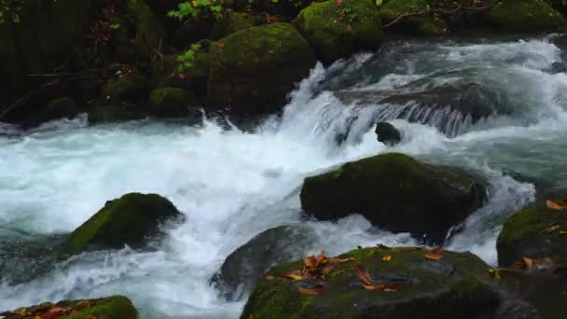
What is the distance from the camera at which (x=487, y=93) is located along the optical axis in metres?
8.73

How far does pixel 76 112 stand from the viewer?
11.4m

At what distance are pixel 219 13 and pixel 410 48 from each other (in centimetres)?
416

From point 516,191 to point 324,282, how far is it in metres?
3.39

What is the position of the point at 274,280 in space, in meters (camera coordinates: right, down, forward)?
(-0.06, 0.77, 3.72)

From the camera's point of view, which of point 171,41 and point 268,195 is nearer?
point 268,195

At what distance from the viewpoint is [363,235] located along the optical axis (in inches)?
233

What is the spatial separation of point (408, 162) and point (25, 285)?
398 cm

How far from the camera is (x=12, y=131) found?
11.0 m

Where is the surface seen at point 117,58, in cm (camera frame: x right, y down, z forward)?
(-357, -218, 1262)

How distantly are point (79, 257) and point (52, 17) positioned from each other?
7206 mm

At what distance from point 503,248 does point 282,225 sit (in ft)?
8.34

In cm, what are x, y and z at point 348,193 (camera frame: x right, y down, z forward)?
(68, 36, 612)

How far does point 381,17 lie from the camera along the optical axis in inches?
509

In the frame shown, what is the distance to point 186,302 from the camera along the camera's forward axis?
5453mm

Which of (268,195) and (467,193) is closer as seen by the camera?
(467,193)

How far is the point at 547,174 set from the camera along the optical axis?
6.52 m

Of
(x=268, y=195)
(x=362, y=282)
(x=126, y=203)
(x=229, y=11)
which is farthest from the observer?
(x=229, y=11)

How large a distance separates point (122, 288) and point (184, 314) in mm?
845

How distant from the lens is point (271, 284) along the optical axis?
3.68m

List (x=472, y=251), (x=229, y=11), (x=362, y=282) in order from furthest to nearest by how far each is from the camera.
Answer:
(x=229, y=11) → (x=472, y=251) → (x=362, y=282)

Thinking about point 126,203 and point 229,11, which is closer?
point 126,203

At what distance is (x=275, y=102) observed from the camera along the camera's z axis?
34.7 feet
